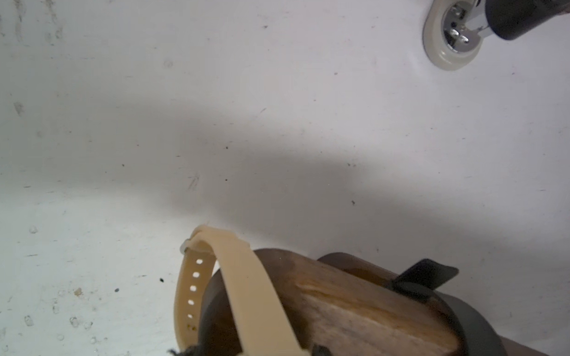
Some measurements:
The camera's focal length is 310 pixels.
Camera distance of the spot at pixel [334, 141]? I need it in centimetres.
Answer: It's 19.0 centimetres away.
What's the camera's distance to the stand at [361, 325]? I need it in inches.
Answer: It's roughly 4.0 inches from the lens.
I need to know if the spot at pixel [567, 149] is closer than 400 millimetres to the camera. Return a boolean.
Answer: true
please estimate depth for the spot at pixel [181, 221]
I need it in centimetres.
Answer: It's roughly 16.8 centimetres from the lens.
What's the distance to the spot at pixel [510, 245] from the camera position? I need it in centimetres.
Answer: Somewhere near 22.7 centimetres.
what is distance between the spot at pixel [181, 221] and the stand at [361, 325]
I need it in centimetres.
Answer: Somewhere around 10.8 centimetres.
